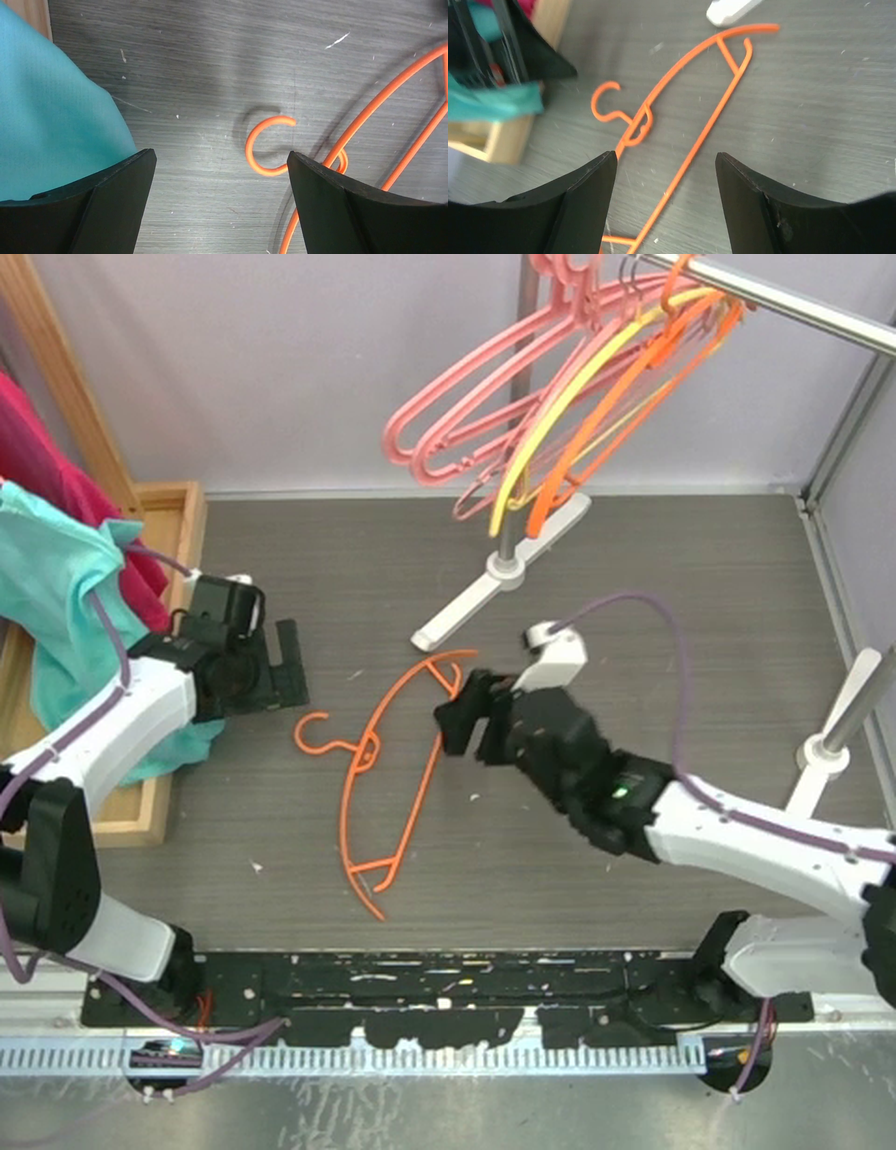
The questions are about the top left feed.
The gripper's remaining advance to be level with the hook at (248, 148) is 3.8 cm.
In the pointing direction, the distance still to close between the jaws and the teal cloth at (46, 122) is 0.5 cm.
Relative to the gripper, the teal cloth at (46, 122) is on the left.
